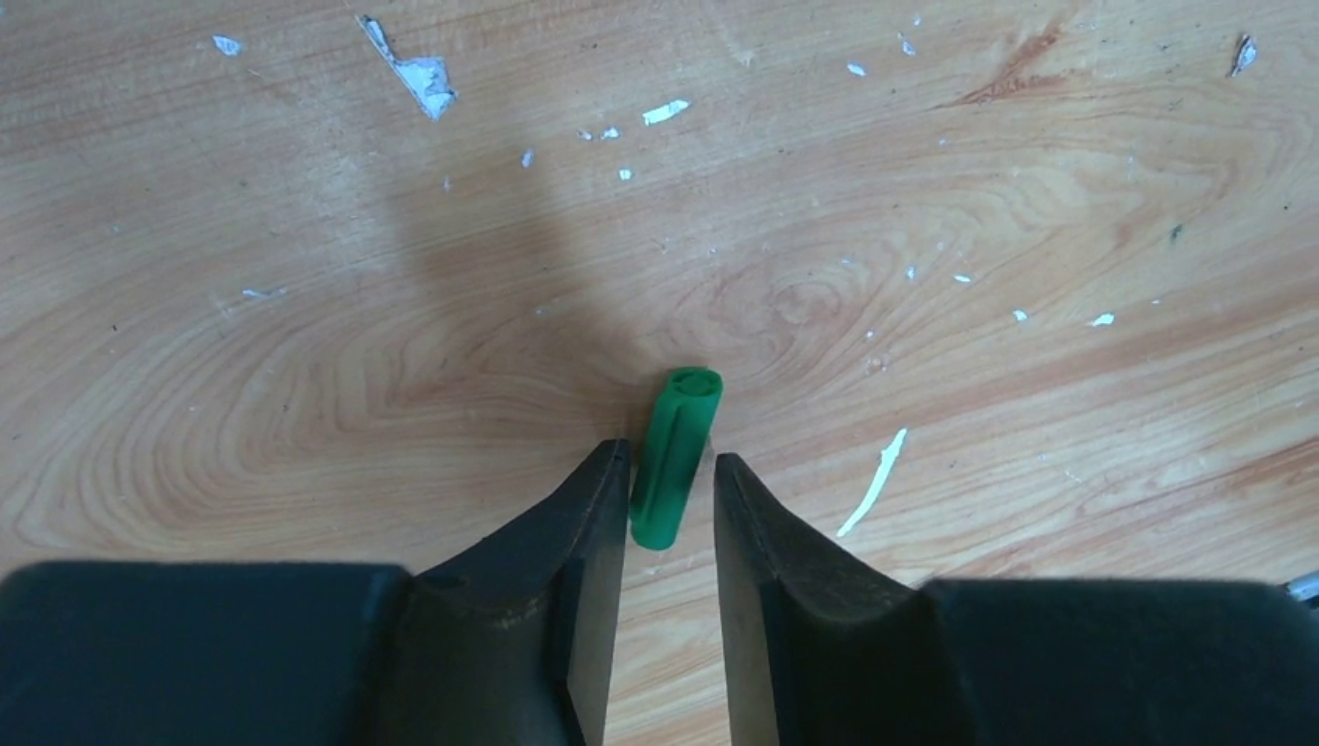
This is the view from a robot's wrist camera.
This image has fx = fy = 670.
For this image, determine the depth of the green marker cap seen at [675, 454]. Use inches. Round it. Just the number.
6
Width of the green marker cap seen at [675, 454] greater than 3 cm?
No
